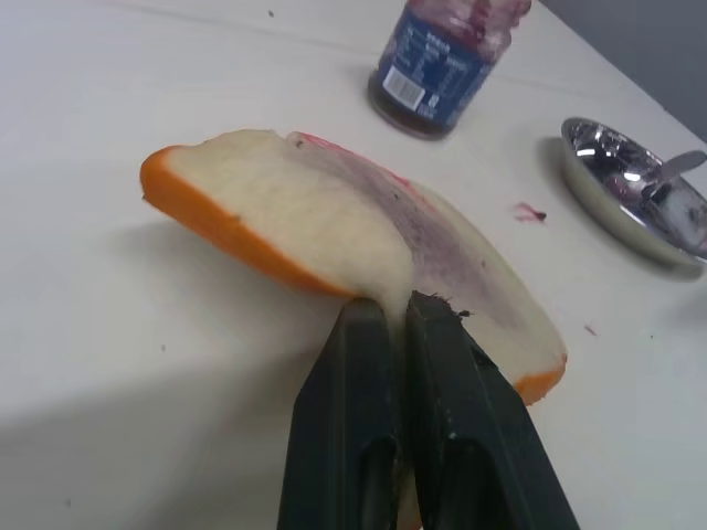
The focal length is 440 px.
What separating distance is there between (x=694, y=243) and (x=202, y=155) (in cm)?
33.2

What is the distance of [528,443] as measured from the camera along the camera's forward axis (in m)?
0.061

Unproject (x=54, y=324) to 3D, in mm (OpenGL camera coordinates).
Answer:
(-73, -14, -106)

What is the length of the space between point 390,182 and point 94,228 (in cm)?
10.1

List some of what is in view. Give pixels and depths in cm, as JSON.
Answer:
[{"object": "table", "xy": [238, 320], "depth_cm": 12.4}]

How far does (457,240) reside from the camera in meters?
0.170

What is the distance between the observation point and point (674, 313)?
0.248 metres

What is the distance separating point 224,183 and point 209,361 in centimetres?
4.7

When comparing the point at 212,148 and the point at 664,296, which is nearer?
the point at 212,148

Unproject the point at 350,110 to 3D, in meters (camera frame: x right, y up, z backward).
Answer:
(0.000, 0.086, -0.237)

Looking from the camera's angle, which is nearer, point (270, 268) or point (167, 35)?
point (270, 268)

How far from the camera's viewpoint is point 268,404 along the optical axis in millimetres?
112

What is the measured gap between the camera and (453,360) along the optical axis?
0.225 ft

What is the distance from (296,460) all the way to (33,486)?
6.5cm

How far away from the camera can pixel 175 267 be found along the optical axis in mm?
128

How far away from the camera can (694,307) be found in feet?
0.866

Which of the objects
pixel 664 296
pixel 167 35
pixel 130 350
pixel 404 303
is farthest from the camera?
pixel 664 296

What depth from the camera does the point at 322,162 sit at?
0.416ft
